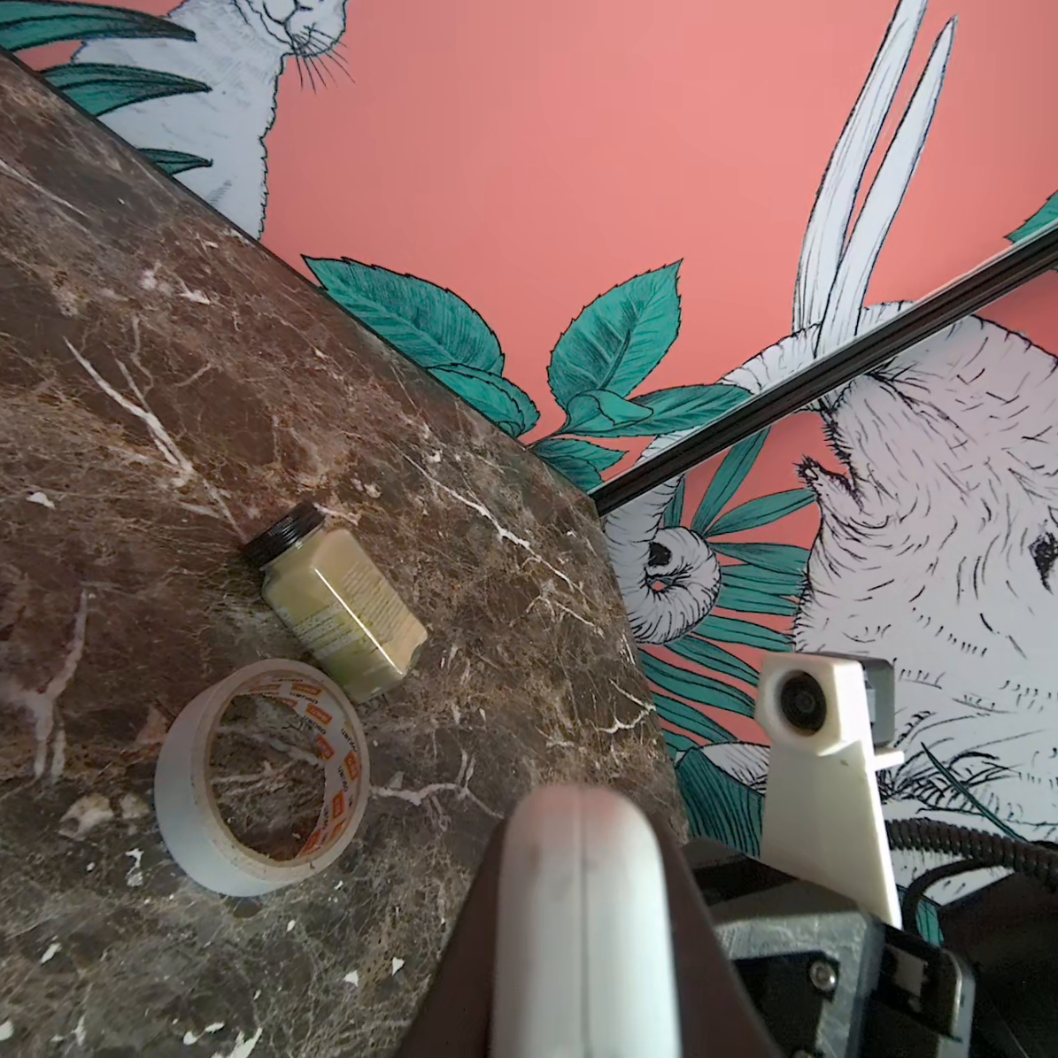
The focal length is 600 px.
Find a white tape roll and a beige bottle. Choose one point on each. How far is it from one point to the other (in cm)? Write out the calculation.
White tape roll: pixel (228, 868), depth ≈ 23.5 cm
Beige bottle: pixel (328, 590), depth ≈ 31.6 cm
Gap across the image ≈ 9.2 cm
Depth gap = 31.6 − 23.5 = 8.1 cm
Straight-line distance = √(gap across the image² + depth gap²) = √(9.2² + 8.1²) = 12.3 cm
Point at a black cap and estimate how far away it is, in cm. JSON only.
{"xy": [305, 517], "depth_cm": 32.1}
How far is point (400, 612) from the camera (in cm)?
34.9
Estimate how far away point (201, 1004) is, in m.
0.23
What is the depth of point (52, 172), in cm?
32.4
